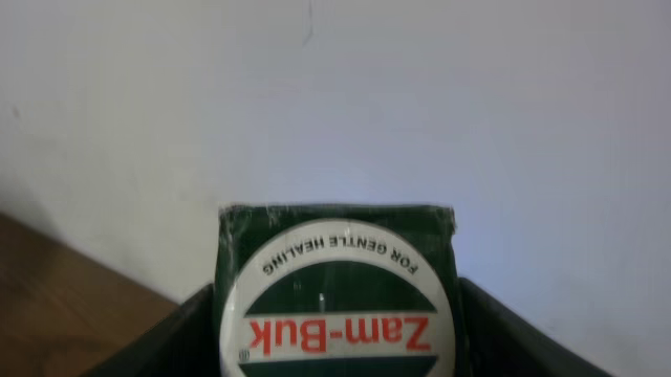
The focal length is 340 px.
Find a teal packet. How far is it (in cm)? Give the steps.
Pixel: (339, 304)
Edge pixels: (215, 291), (458, 291)
Apparent size = 458 - 215 = 243 px
Real size ≈ 5.9 cm
Depth = focal length × real size / apparent size = 340 × 5.9 / 243 = 8.3 cm
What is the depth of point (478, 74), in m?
0.173
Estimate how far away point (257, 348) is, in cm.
7.6
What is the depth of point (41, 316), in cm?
35.0
